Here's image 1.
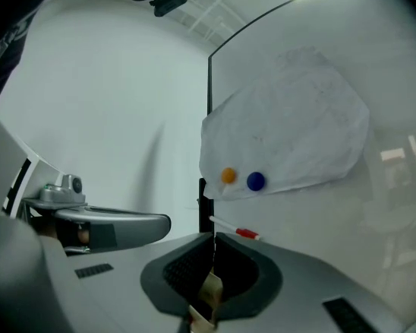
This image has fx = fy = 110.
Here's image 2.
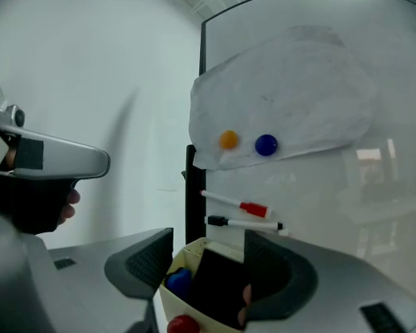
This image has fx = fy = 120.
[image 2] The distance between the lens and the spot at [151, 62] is 0.508 meters.
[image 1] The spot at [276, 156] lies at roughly 0.146 meters from the camera.
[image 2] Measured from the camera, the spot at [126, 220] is 0.361 meters away.
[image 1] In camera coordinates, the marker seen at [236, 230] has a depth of 0.169 meters.
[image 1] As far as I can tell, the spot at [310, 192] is 0.104 meters from the camera.
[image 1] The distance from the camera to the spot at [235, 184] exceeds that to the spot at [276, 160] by 0.053 meters.
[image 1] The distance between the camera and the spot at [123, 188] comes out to 0.406 meters.
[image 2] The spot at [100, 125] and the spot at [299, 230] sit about 0.572 meters from each other.
